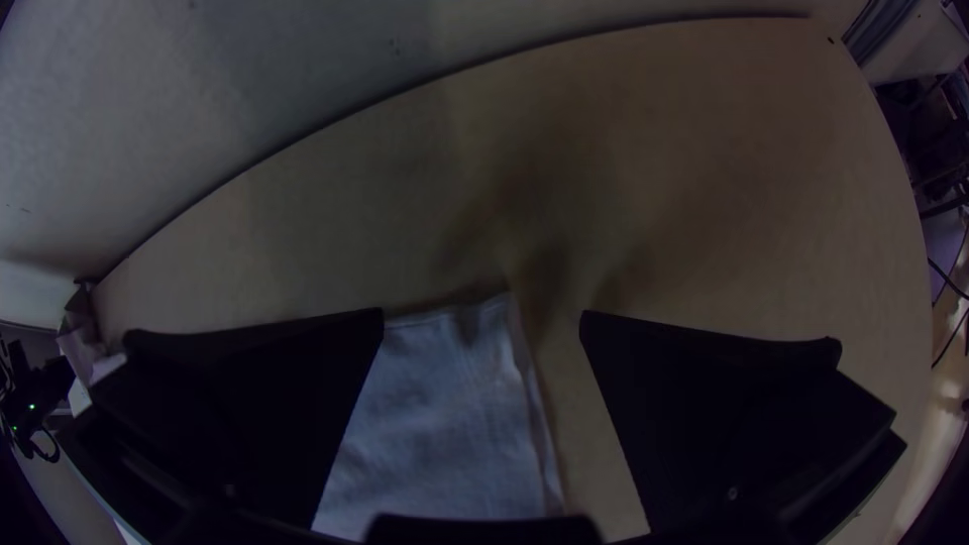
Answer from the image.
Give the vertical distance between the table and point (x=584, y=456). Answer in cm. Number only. 0
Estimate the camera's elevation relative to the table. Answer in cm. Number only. 12
